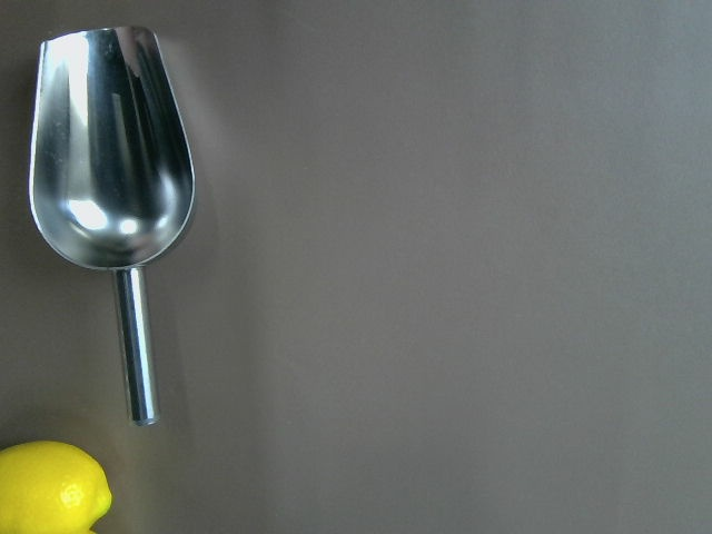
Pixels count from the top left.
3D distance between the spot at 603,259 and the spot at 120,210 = 31.5 cm.
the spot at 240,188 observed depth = 33.9 cm.
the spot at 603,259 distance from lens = 34.8 cm.
